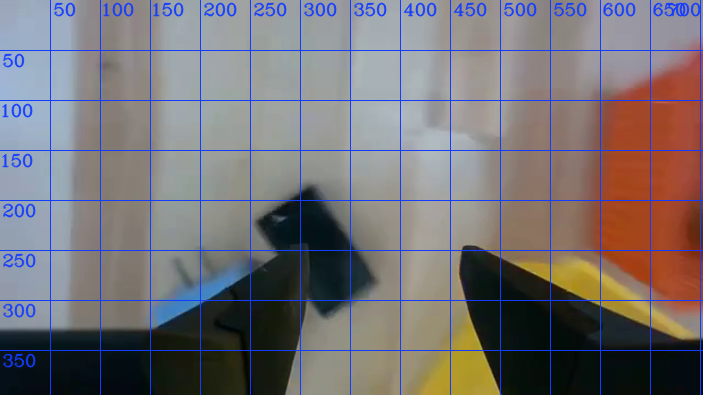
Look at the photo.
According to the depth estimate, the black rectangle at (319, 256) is 17.6 cm from the camera.
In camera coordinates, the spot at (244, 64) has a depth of 17.9 cm.
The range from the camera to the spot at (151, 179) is 18.1 cm.
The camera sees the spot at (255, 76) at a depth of 18.0 cm.
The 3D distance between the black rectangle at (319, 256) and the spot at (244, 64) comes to 10.3 cm.
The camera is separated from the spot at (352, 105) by 18.6 cm.
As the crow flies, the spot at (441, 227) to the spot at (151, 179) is 15.5 cm.
